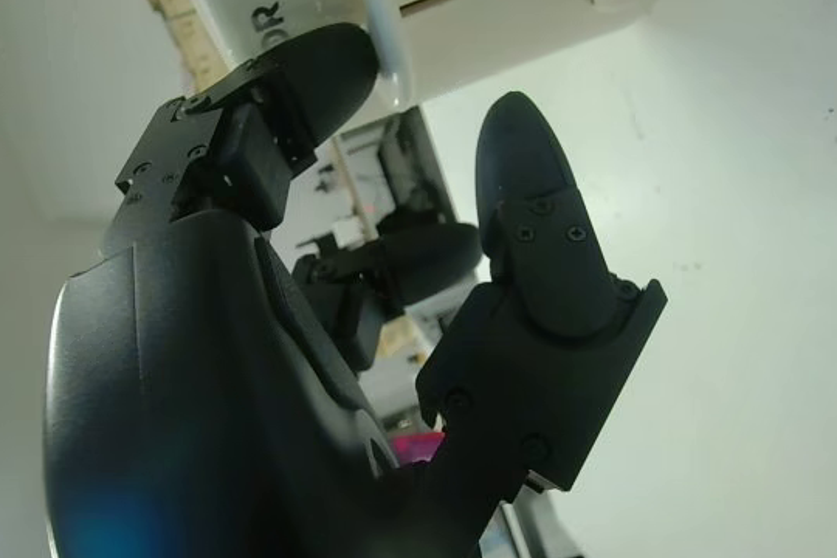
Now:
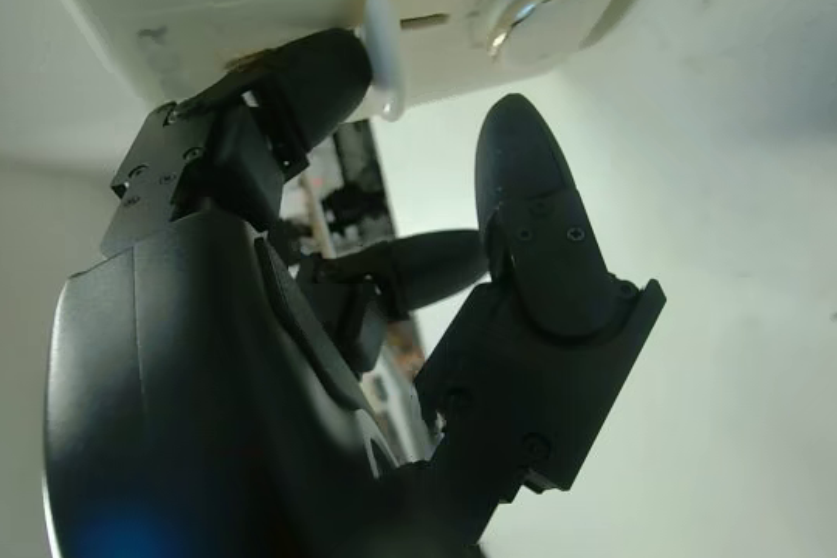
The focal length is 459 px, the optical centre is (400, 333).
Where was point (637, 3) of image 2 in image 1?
out of view
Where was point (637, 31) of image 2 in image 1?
out of view
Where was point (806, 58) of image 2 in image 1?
out of view
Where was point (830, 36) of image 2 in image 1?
out of view
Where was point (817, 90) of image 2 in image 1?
out of view
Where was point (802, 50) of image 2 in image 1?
out of view
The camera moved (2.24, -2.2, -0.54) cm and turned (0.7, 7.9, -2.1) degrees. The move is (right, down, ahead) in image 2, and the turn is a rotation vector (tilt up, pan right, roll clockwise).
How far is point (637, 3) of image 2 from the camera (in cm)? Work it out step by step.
Same point in image 1: out of view, so can't triangulate
Estimated depth: about 19.1 cm
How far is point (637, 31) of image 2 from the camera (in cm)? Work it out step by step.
Same point in image 1: out of view, so can't triangulate
Estimated depth: about 19.5 cm
